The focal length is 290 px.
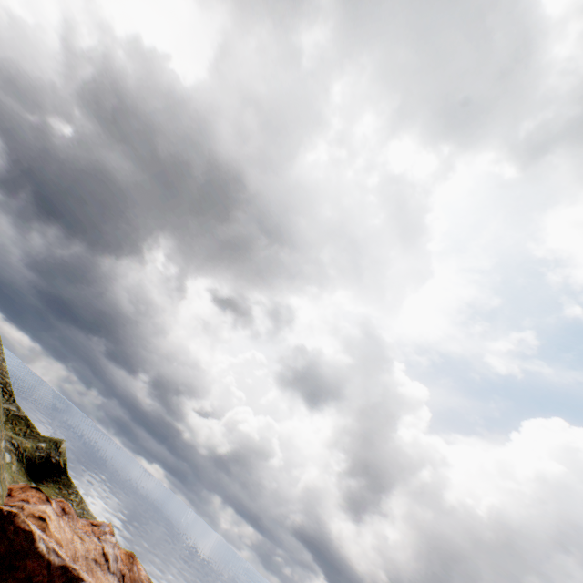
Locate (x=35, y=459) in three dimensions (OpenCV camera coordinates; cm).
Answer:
(-3293, 2159, 3744)

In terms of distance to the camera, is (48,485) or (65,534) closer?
(65,534)

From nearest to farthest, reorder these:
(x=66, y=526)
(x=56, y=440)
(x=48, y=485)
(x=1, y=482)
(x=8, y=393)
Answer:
(x=1, y=482)
(x=66, y=526)
(x=48, y=485)
(x=56, y=440)
(x=8, y=393)

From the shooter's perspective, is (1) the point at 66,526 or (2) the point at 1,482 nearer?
(2) the point at 1,482

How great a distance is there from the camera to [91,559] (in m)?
27.5

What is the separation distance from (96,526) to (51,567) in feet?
45.5

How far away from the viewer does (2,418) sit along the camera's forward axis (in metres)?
26.5

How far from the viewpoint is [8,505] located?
77.4 feet

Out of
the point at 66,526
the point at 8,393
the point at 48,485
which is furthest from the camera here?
the point at 8,393

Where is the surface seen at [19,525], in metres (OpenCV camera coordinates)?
(-20.26, 17.41, 21.72)

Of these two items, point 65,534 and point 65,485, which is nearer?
point 65,534

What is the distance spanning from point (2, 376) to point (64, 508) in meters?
31.7

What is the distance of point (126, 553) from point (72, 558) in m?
11.6

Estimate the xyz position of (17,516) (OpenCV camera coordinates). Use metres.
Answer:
(-20.64, 17.00, 21.98)

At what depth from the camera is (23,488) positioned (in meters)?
27.0

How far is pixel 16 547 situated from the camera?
20.9 metres

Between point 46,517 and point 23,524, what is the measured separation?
110 inches

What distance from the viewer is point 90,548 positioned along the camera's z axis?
2805 centimetres

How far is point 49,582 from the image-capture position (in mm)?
20578

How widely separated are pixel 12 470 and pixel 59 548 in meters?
17.2

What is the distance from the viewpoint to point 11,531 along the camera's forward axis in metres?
21.2

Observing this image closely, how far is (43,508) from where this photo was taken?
82.9ft

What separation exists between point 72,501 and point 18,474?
288 inches
